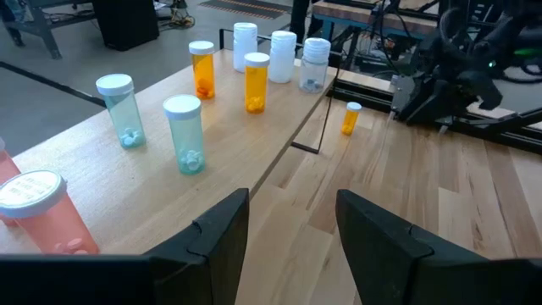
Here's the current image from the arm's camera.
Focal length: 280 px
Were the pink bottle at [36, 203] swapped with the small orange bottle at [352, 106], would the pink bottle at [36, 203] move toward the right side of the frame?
yes
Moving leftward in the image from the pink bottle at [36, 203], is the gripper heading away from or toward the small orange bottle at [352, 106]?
away from
